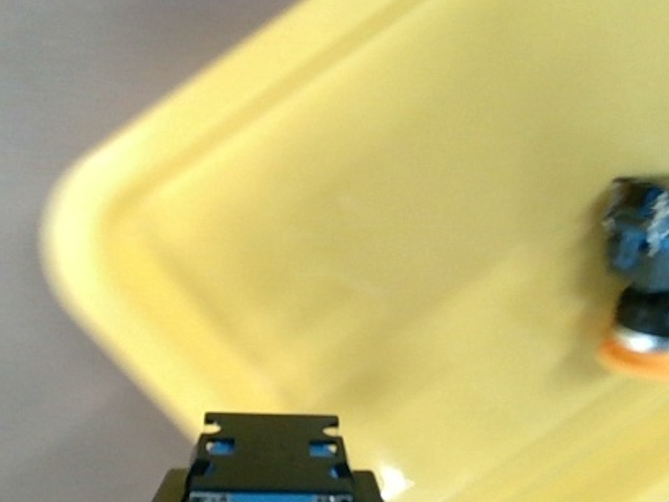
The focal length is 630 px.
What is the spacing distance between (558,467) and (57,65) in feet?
0.886

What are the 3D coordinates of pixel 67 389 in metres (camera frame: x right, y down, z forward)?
(-0.100, 0.052, 0.230)

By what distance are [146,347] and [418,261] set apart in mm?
106

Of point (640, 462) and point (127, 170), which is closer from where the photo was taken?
point (127, 170)

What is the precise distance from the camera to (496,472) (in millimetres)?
287

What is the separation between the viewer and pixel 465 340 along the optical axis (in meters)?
0.260

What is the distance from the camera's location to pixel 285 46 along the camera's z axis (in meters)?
0.186

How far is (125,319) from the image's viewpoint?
0.197 metres

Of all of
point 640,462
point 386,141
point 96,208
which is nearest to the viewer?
point 96,208

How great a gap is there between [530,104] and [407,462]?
0.518 feet

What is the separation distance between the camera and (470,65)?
22.4 cm

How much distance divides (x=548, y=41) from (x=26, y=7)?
173 mm

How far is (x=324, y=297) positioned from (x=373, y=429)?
0.067 meters

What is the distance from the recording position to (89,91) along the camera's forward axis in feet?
0.656

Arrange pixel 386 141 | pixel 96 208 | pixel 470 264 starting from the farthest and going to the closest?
pixel 470 264, pixel 386 141, pixel 96 208

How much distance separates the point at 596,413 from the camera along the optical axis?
0.948 ft

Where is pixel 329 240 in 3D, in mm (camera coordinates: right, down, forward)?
(-2, -4, 233)

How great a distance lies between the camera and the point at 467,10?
21.8 cm

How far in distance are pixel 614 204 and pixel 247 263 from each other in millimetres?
148

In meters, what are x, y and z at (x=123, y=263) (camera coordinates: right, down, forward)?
(-0.070, 0.004, 0.207)

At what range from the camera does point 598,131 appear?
243 millimetres

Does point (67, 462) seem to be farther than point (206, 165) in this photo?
Yes
